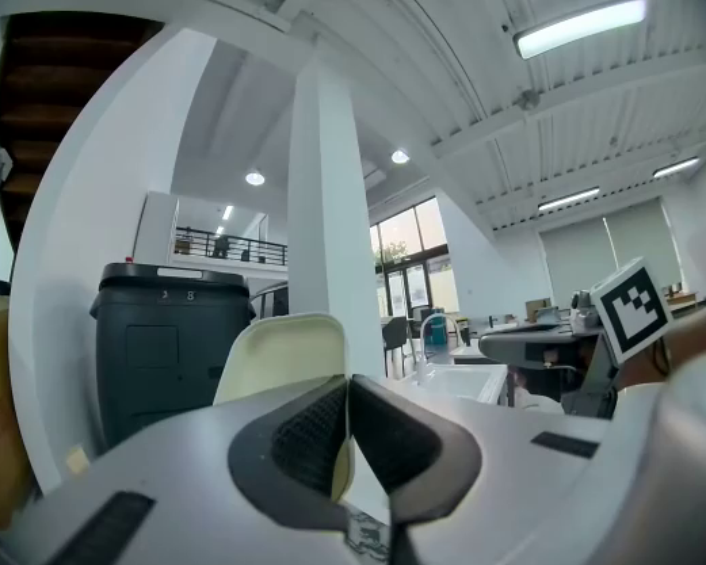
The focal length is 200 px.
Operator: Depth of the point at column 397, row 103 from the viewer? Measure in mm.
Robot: 1344 mm.
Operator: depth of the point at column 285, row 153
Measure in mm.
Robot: 4271 mm.
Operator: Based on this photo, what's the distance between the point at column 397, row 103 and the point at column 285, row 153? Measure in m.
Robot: 3.91 m.
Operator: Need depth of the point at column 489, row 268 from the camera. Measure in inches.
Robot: 170 in.
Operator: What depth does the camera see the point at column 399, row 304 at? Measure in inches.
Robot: 229 in.
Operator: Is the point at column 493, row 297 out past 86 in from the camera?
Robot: Yes.
